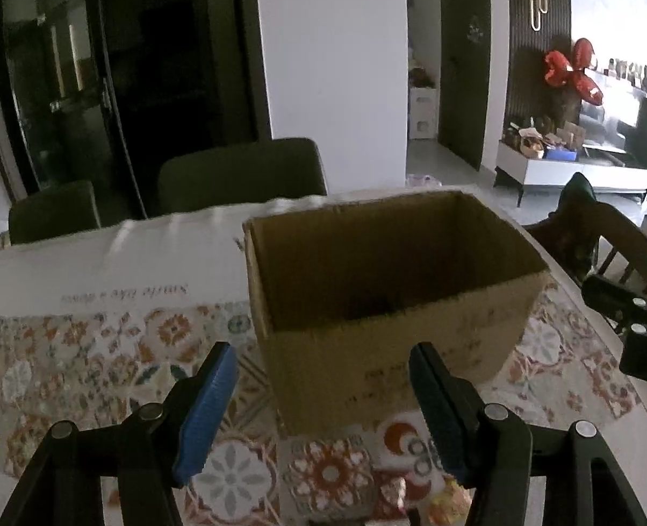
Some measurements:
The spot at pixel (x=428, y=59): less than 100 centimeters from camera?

No

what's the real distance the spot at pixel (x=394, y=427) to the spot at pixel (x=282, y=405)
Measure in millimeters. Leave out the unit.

117

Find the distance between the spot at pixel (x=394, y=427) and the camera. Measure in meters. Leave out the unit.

0.278

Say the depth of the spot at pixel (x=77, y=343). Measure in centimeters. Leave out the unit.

36.9

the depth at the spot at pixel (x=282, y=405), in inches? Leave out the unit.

9.3

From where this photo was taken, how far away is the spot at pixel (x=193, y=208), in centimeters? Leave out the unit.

66.5

